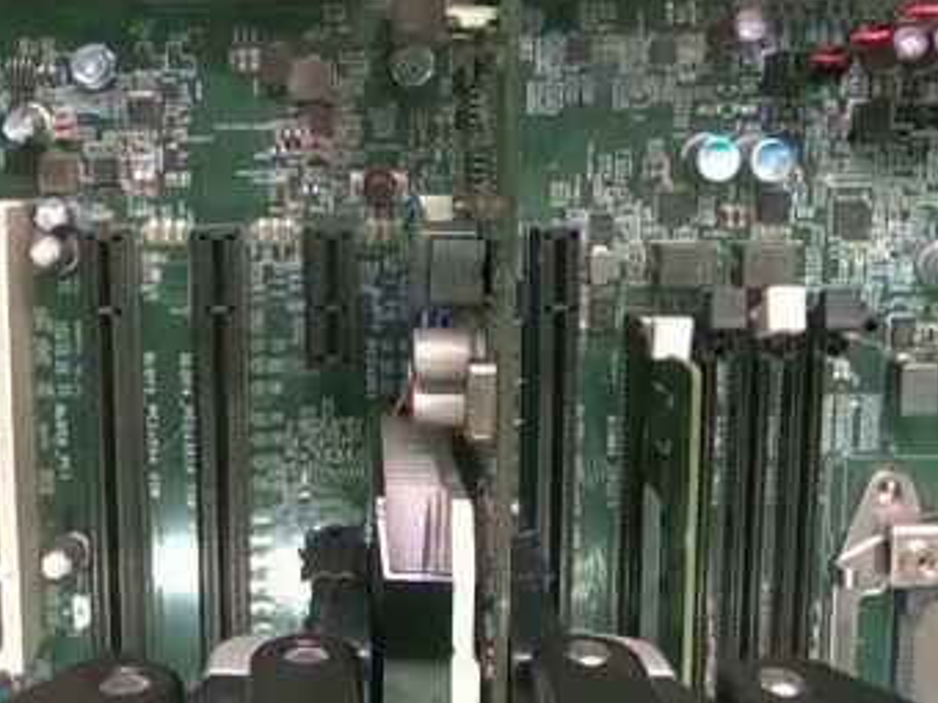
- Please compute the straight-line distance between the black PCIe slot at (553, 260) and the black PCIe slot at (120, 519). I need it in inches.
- 4 in.
